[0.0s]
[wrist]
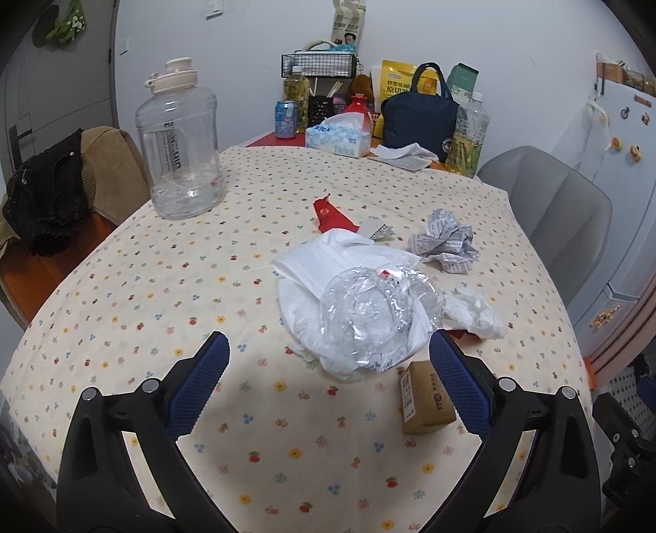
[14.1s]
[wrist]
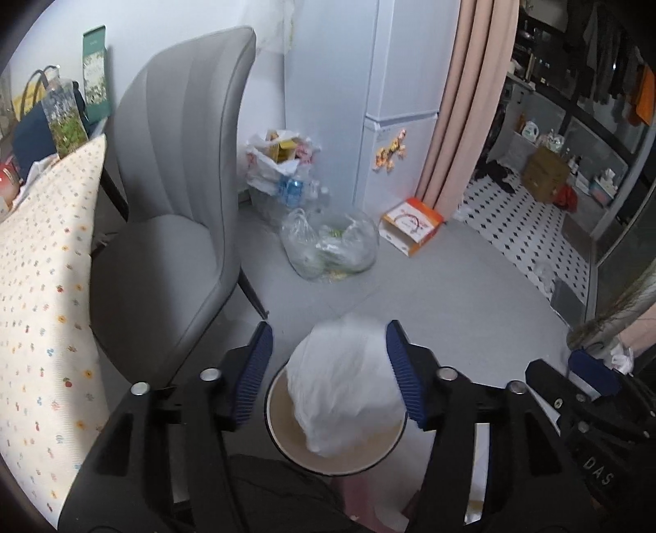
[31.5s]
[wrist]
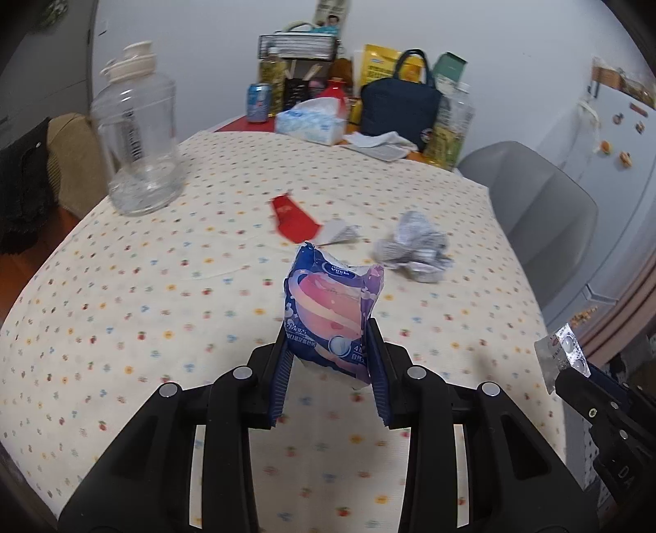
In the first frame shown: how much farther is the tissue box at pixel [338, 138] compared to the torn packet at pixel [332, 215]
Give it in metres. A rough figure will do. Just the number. 0.20
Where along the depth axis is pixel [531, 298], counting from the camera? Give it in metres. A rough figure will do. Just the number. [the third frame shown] 0.26
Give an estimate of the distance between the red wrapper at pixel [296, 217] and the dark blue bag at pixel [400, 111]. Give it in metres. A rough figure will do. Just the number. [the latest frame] 0.47
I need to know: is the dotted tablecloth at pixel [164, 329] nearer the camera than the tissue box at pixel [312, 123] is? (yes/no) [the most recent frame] Yes
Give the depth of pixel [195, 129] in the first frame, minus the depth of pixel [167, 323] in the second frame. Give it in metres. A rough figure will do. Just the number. -0.15
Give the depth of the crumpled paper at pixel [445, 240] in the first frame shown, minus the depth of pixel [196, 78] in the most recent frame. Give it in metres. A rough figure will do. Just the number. -0.51
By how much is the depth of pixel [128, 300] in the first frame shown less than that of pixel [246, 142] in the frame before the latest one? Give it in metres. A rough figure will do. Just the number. 0.82
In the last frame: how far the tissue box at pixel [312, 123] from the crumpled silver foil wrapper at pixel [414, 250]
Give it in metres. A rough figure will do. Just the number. 0.39
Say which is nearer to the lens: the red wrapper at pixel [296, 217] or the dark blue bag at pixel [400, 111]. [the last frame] red wrapper
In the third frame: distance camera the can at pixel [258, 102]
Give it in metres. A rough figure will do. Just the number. 0.55
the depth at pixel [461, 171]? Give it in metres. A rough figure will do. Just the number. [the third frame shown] 0.64
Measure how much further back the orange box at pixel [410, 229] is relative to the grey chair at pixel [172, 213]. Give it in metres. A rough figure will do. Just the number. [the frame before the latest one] 0.48
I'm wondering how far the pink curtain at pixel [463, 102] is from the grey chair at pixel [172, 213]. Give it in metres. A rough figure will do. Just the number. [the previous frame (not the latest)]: 1.12
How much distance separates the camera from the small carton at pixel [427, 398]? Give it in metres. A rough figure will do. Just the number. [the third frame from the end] 0.13
